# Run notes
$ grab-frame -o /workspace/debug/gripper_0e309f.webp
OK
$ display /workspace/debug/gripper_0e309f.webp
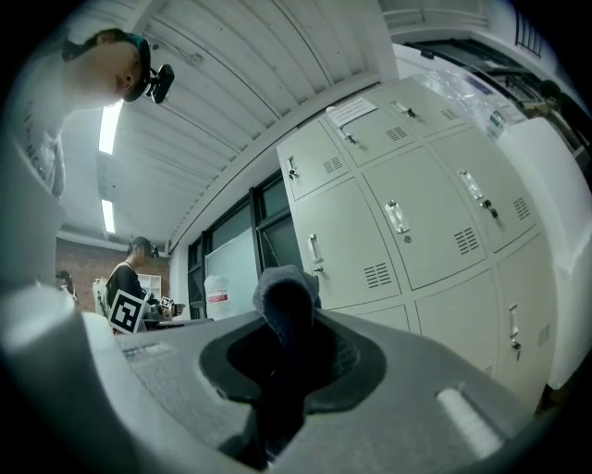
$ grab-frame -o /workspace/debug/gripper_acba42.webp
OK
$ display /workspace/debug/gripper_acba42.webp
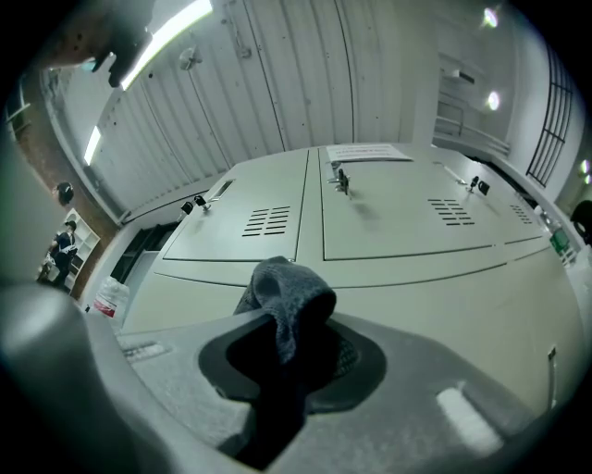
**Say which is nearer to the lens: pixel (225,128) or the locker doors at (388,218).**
locker doors at (388,218)

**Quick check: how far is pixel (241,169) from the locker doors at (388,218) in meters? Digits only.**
0.46

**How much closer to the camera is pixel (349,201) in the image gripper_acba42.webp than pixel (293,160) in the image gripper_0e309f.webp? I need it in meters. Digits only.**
0.46

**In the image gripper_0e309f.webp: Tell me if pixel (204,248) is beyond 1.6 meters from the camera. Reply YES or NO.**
YES

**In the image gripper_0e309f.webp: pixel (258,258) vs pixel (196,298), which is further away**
pixel (196,298)

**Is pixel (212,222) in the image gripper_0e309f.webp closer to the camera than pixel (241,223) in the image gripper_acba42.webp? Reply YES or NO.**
NO

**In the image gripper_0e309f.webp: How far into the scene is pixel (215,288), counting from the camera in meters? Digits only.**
1.20

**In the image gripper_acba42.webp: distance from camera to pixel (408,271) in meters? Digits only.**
0.12

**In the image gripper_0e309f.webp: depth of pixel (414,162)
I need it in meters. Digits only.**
0.36

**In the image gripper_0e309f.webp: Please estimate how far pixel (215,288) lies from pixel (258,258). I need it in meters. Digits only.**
0.59

